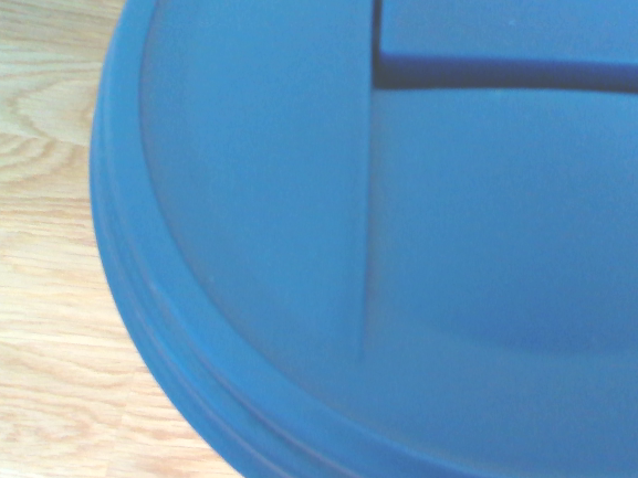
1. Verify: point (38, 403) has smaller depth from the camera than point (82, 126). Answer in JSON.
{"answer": true}
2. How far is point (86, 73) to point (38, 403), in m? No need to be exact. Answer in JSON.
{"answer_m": 0.16}
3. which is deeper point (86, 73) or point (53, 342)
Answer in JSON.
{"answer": "point (86, 73)"}
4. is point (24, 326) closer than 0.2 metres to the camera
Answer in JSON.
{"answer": false}
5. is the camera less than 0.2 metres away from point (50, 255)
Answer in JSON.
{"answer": false}
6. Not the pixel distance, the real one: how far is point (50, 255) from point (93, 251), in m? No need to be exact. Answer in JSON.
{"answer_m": 0.02}
